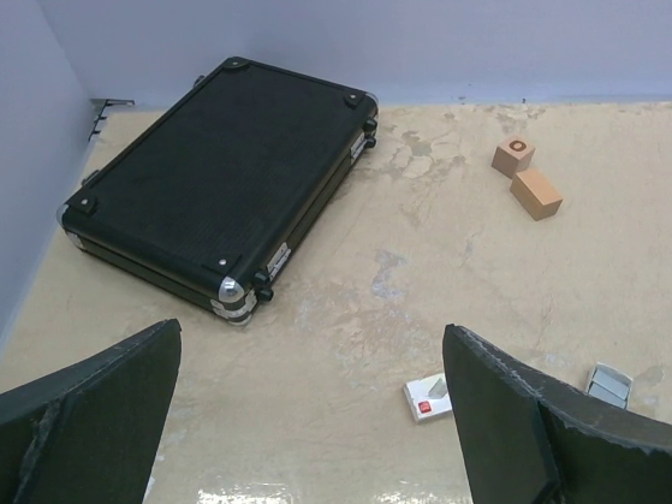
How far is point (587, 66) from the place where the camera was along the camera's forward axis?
60.2cm

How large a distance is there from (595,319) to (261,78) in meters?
0.43

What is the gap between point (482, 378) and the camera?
11.0 cm

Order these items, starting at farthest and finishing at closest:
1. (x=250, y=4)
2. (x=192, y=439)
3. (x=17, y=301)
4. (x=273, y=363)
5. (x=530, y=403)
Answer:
(x=250, y=4) > (x=17, y=301) > (x=273, y=363) > (x=192, y=439) > (x=530, y=403)

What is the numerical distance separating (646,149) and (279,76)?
442mm

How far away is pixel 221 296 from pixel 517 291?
26.9 cm

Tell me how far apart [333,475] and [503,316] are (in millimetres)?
202

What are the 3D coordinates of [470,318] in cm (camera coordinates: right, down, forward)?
(12.2, 6.0, 42.2)

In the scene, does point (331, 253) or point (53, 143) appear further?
point (53, 143)

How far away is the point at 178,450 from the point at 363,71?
492 mm

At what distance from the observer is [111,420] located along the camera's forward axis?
0.10 m

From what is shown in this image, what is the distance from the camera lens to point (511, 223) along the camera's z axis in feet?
1.60

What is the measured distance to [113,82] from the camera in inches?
24.82

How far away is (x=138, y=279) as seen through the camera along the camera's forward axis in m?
0.46

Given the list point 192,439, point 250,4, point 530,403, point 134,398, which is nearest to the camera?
point 530,403

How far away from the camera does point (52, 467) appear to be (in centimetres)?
7.9

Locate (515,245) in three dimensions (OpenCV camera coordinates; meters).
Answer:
(0.180, -0.006, 0.470)

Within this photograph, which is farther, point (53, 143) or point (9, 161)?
point (53, 143)

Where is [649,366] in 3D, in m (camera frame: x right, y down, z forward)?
(0.265, 0.097, 0.390)

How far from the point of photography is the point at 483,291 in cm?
43.9

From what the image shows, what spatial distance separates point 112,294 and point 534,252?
414 millimetres

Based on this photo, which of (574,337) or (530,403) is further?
(574,337)

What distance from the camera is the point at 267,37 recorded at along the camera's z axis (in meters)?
0.58
